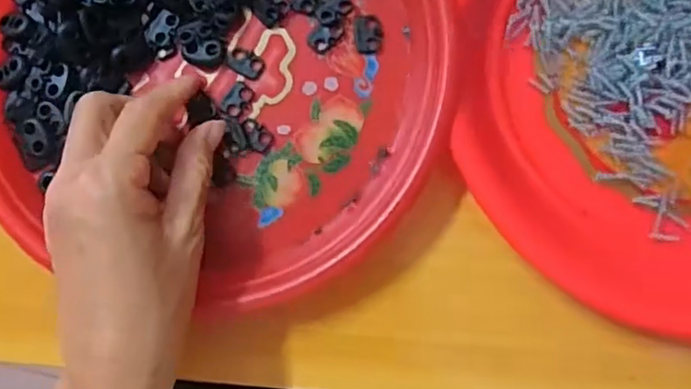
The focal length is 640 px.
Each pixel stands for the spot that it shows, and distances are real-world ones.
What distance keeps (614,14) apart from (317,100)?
0.467 feet

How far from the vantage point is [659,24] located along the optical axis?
0.318 m

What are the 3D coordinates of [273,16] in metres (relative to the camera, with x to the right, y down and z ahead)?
(-0.037, -0.090, 0.311)

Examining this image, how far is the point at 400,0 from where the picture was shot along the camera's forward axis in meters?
0.314

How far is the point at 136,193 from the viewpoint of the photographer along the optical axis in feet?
0.800

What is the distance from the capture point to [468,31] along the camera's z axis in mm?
305

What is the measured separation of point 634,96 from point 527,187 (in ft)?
0.212

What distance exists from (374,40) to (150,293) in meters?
0.161

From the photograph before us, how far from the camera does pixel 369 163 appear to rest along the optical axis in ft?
1.040

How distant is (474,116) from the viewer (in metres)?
0.309

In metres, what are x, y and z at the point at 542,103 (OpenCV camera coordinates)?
(0.090, -0.045, 0.322)

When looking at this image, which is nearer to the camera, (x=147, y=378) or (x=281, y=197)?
(x=147, y=378)

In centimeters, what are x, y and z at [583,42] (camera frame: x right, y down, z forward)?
(10.8, -7.3, 31.9)

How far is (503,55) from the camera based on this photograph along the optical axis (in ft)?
1.048

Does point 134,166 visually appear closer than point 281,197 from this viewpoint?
Yes

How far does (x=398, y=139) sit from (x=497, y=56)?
0.061m

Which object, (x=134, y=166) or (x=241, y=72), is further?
(x=241, y=72)

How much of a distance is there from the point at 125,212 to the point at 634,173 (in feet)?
0.761

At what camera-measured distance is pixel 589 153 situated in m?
0.324

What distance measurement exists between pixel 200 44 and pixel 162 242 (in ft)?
0.351

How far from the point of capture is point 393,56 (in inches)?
12.50
